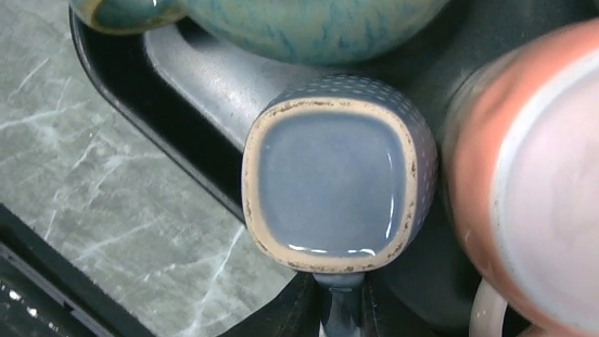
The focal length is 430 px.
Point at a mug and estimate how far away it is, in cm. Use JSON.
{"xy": [293, 12], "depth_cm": 10.4}
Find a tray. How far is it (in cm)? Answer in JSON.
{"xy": [187, 87], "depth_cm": 19.0}
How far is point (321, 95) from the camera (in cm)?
10.0
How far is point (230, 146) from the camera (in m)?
0.194
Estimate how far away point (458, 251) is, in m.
0.196
